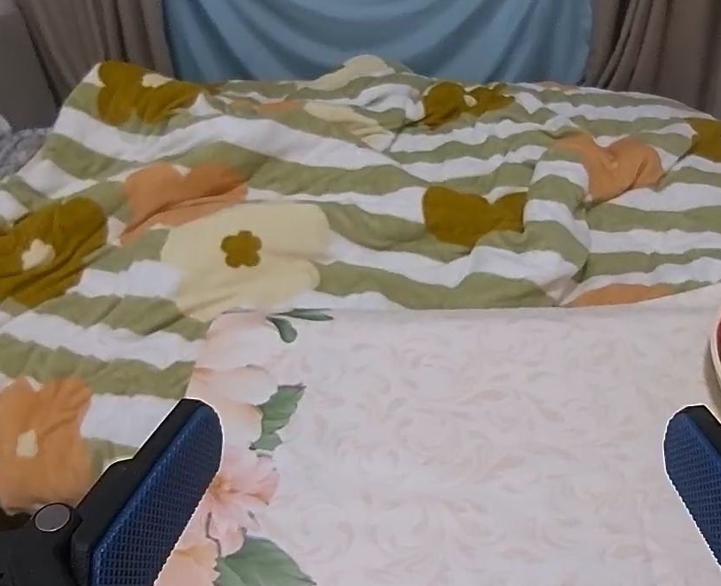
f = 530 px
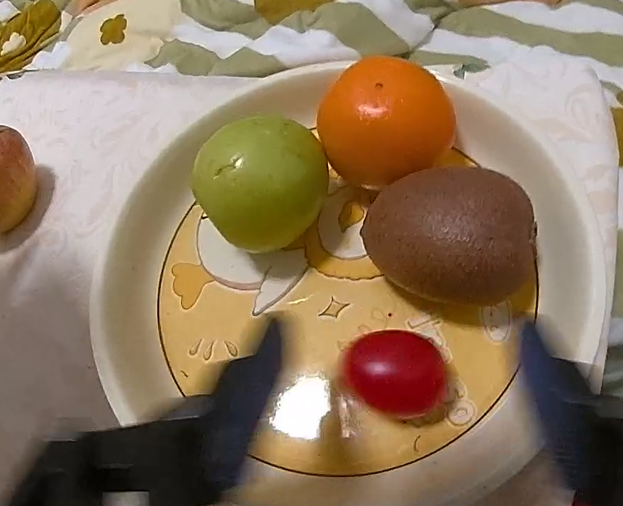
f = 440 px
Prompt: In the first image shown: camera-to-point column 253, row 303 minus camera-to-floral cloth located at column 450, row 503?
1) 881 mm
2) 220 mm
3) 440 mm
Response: 3)

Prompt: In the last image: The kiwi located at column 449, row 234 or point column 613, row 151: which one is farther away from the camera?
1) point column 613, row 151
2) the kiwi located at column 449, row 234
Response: 1)

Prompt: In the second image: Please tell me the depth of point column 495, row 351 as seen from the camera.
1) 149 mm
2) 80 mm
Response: 1)

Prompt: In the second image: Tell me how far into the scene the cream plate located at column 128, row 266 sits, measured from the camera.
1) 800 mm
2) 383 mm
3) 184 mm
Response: 3)

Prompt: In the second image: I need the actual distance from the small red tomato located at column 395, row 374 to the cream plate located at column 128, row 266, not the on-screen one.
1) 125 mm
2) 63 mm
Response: 1)

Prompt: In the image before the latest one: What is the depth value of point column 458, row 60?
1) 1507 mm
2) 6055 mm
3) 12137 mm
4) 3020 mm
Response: 1)

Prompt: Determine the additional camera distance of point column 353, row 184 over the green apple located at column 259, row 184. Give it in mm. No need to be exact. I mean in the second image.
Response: 30 mm.

